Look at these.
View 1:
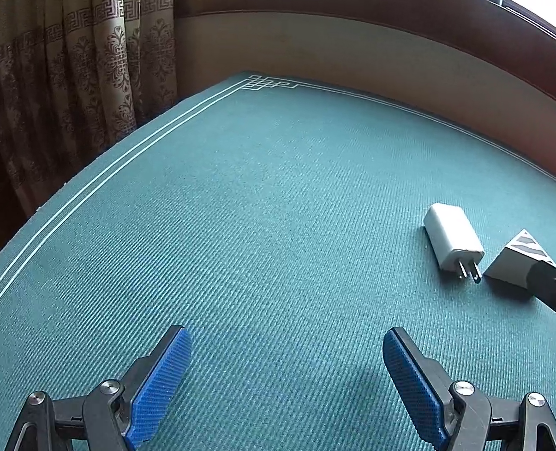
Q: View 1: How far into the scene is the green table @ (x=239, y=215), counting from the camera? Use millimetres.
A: 183
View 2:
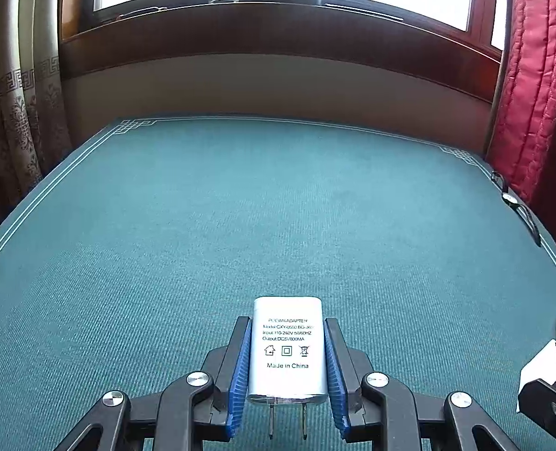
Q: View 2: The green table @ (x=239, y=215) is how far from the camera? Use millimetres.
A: 264
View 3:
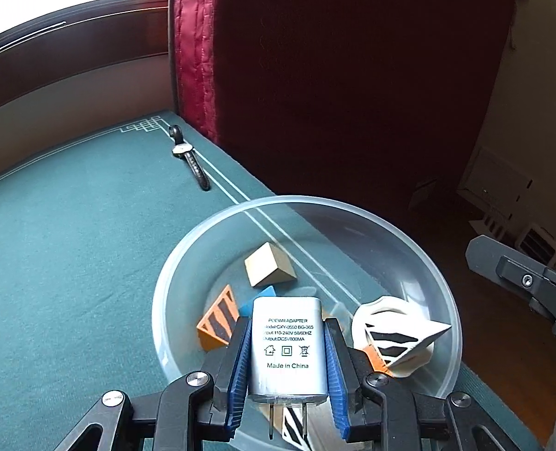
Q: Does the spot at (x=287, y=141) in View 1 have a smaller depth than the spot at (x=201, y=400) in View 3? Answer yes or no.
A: No
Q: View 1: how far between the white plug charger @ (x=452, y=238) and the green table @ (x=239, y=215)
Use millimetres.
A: 136
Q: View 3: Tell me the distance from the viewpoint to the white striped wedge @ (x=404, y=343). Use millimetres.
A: 150
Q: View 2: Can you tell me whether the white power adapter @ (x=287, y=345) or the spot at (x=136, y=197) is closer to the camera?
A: white power adapter @ (x=287, y=345)
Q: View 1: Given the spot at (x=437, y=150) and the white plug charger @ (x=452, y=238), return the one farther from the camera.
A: spot at (x=437, y=150)
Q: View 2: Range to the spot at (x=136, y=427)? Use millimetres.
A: 57
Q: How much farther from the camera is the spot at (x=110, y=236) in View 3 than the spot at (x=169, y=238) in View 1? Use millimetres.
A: 87
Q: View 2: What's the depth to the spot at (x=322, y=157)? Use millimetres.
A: 378
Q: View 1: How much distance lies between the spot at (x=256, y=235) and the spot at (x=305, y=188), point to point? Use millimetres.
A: 58
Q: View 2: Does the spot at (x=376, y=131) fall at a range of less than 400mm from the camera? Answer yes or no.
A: No
